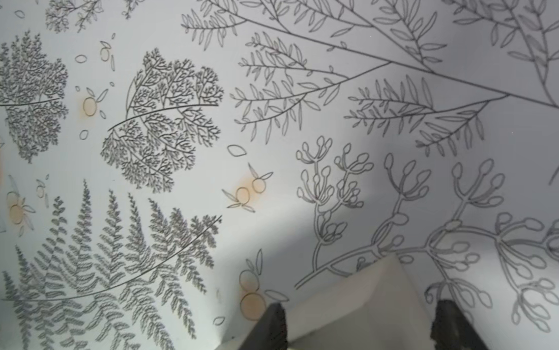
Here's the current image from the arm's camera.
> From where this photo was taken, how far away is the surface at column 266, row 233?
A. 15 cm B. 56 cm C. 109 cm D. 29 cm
A. 15 cm
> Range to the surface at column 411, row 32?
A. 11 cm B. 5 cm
A. 11 cm
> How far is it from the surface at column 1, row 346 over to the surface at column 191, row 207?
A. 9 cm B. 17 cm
B. 17 cm
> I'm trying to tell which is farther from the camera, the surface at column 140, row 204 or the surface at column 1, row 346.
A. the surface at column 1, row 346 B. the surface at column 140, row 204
A. the surface at column 1, row 346
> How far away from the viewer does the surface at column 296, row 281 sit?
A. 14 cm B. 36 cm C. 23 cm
A. 14 cm
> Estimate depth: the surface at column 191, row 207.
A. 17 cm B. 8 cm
A. 17 cm
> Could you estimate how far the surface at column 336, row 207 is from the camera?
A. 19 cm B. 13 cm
B. 13 cm
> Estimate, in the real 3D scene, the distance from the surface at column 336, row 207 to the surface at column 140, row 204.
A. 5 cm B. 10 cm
B. 10 cm
